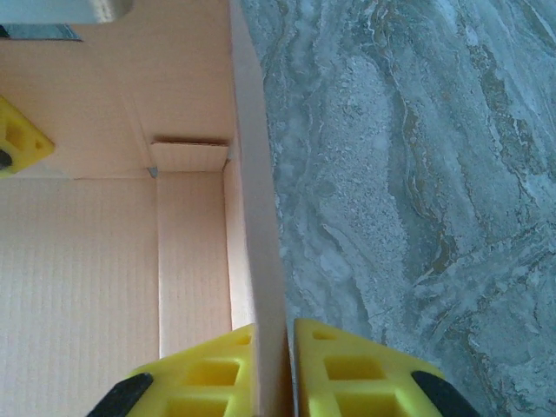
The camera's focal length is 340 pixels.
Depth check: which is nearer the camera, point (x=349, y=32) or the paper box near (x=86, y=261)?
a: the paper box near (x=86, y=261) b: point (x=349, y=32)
a
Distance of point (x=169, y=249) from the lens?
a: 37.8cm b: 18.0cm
b
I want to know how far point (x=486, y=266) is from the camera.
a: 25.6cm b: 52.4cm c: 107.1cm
a
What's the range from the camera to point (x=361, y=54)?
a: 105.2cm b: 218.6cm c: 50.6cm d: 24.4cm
d
